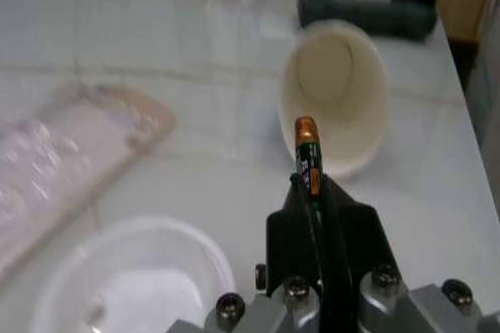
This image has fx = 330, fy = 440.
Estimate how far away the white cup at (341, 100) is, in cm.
26.6
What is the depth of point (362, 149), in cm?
27.0
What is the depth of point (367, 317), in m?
0.089
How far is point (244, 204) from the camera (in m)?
0.262
